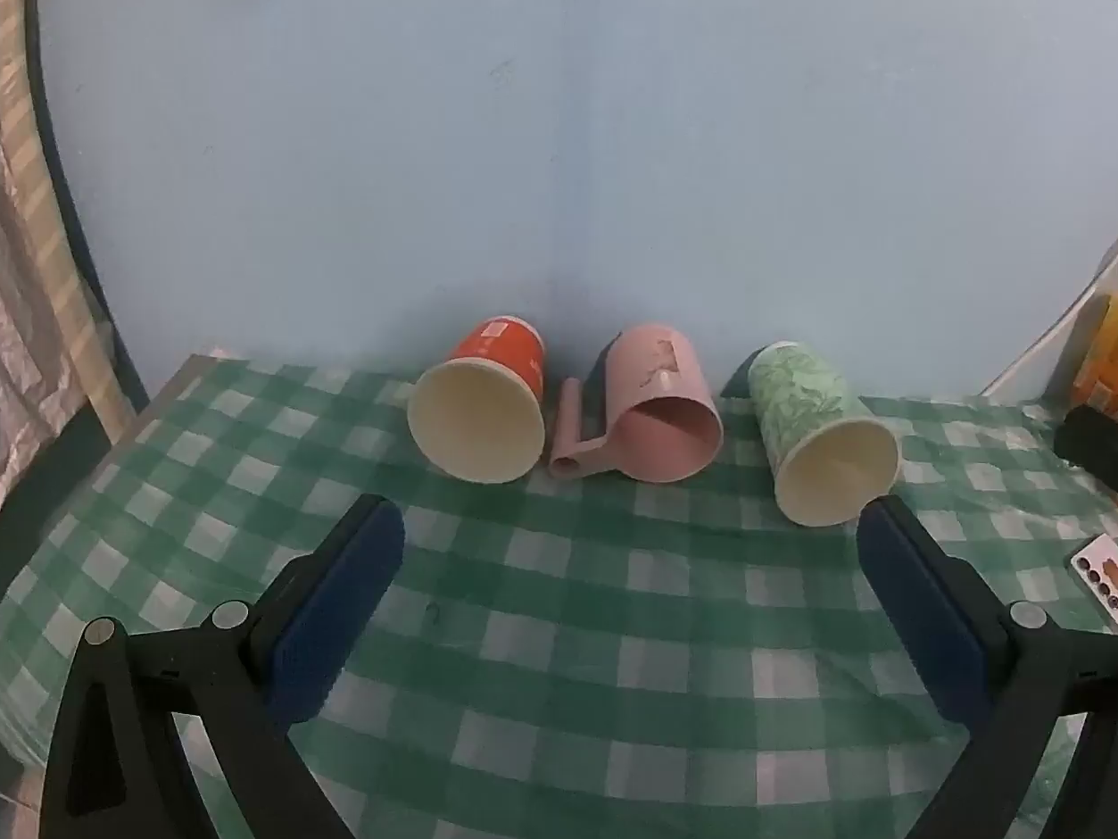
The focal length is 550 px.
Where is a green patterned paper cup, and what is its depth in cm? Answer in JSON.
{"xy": [832, 459], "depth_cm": 34.6}
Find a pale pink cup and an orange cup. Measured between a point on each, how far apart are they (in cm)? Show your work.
Pale pink cup: pixel (663, 422), depth ≈ 37.5 cm
Orange cup: pixel (475, 411), depth ≈ 33.3 cm
Gap in the image plane ≈ 12.1 cm
Depth gap = 37.5 − 33.3 = 4.2 cm
Distance = √(gap in the image plane² + depth gap²) = √(12.1² + 4.2²) = 12.8 cm
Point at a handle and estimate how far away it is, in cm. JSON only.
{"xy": [574, 459], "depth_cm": 35.4}
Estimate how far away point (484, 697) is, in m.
0.222
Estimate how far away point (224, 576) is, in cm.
24.2
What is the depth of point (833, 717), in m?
0.221
